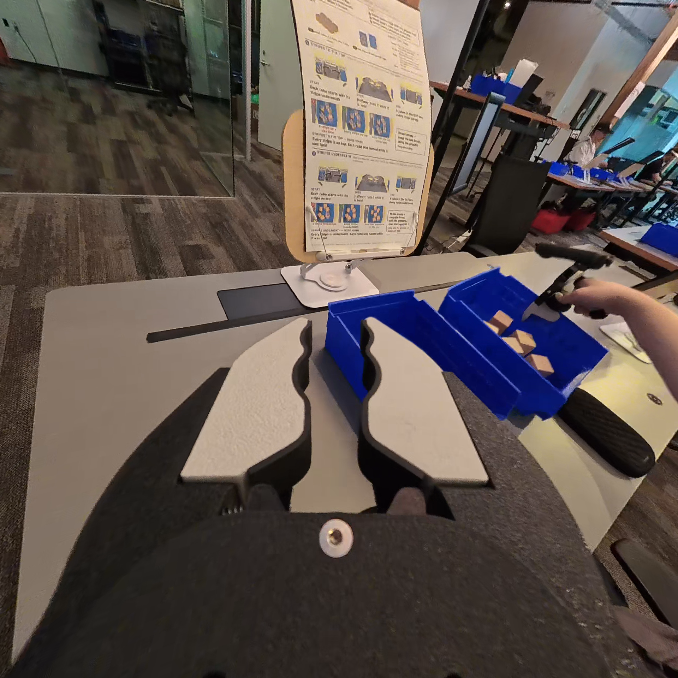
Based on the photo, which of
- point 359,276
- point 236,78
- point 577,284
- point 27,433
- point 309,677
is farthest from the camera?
point 236,78

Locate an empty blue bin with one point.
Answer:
(414, 333)

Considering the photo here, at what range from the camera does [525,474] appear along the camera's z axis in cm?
6.4

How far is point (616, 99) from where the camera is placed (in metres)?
4.33

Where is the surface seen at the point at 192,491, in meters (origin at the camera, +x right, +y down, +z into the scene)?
(-0.031, 0.032, 0.060)

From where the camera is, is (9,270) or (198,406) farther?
(9,270)

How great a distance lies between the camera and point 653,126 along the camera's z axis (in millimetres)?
4958

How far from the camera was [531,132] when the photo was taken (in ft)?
8.05

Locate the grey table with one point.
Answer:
(110, 367)

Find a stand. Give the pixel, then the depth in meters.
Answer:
[295, 191], 0.478 meters

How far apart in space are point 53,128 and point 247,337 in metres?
4.22

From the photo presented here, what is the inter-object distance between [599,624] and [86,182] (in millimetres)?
3318

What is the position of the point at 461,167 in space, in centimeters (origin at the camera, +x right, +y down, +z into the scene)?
(44.2, -62.1, 102.8)

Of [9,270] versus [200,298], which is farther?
[9,270]

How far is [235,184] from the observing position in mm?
2935

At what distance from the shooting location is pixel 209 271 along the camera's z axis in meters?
1.81

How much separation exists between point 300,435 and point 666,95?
27.443 feet

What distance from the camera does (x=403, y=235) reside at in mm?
634

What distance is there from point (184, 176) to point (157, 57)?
10.850 ft

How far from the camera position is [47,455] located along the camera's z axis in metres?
0.34
